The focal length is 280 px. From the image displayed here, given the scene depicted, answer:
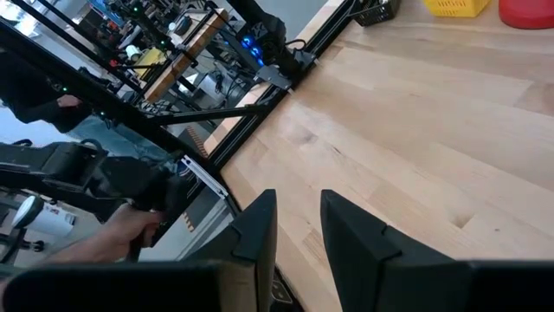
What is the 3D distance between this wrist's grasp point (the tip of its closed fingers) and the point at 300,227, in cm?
42.5

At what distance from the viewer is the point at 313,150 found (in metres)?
0.602

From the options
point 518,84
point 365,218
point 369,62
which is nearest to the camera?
point 365,218

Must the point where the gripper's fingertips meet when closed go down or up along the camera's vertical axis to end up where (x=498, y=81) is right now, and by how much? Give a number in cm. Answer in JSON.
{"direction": "up", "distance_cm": 13.0}

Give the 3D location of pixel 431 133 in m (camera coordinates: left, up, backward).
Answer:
(-0.253, 0.033, -0.454)

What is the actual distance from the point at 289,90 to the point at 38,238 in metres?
4.921

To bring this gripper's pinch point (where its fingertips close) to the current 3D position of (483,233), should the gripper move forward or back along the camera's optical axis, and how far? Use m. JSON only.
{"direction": "forward", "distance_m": 0.232}

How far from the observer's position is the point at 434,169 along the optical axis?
1.379 ft

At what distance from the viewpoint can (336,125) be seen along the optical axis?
0.600 metres

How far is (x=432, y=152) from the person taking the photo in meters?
0.437

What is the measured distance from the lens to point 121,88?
2.049 meters

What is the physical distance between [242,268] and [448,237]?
0.401 m

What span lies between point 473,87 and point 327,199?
480 millimetres

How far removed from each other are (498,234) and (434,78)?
29.2 cm

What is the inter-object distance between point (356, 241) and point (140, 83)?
2.234 metres

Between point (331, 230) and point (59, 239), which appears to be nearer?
point (331, 230)

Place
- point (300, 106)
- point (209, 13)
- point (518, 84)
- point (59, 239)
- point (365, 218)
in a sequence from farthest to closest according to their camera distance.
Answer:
point (59, 239) → point (209, 13) → point (300, 106) → point (518, 84) → point (365, 218)

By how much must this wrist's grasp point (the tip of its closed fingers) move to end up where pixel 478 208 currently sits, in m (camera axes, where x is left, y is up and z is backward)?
(-0.250, -0.051, -0.249)

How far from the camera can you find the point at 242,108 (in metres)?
0.759

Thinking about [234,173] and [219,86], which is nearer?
[234,173]

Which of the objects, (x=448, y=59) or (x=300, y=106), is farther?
(x=300, y=106)

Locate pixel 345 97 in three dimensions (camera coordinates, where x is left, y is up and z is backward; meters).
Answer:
(-0.157, 0.127, -0.627)

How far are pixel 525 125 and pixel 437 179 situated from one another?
13.0 cm

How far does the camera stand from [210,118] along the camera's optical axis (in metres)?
0.721

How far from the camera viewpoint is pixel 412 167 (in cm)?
44.3

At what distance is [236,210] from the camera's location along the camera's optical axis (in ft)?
2.144

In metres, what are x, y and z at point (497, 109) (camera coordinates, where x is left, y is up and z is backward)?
(-0.326, 0.065, -0.409)
